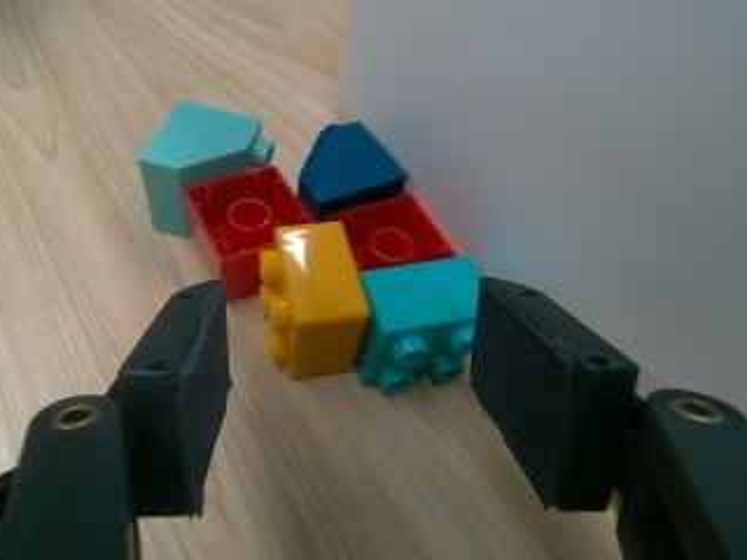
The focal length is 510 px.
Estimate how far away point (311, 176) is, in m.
0.153
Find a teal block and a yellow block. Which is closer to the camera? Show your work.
Teal block: pixel (206, 145), depth ≈ 15.7 cm
Yellow block: pixel (311, 295), depth ≈ 12.8 cm
Depths: 12.8 < 15.7
Closer to the camera: yellow block
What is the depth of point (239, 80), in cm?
23.2
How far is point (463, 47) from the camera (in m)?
0.126
